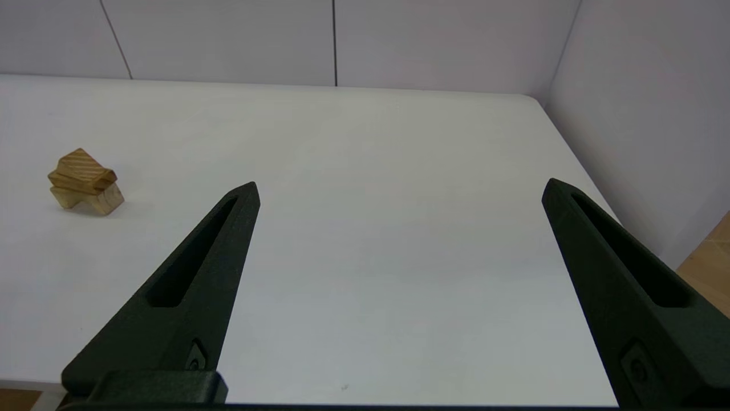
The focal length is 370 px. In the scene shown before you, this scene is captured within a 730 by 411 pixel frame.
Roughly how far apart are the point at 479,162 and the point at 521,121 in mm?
154

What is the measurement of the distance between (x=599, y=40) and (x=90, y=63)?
0.826 meters

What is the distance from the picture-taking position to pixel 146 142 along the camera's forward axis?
1.636 ft

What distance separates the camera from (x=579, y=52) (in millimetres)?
546

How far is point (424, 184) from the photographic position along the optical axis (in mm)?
433

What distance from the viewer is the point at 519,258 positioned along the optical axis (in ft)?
1.115

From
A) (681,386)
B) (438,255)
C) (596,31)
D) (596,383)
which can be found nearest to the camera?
(681,386)

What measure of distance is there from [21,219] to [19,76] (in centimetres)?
50.0

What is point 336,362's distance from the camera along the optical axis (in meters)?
0.259

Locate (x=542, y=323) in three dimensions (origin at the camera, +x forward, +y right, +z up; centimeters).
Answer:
(28.7, 13.8, -9.0)

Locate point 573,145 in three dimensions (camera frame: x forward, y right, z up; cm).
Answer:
(54.9, 31.1, 9.3)

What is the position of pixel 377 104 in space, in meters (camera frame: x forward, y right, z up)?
(0.611, 0.019, 0.172)

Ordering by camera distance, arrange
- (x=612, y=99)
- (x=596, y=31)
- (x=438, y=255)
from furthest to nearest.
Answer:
(x=596, y=31) > (x=612, y=99) > (x=438, y=255)

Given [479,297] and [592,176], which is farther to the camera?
[592,176]

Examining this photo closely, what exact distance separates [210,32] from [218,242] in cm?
63.4

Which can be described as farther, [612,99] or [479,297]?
[612,99]

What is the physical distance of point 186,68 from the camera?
648 mm

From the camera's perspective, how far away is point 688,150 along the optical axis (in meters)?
0.347

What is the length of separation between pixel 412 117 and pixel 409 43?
13.3 cm

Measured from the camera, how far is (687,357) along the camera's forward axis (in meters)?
0.064

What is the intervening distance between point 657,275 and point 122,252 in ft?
1.276

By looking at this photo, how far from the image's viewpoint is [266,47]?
2.029 feet

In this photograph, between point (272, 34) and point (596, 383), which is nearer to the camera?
point (596, 383)
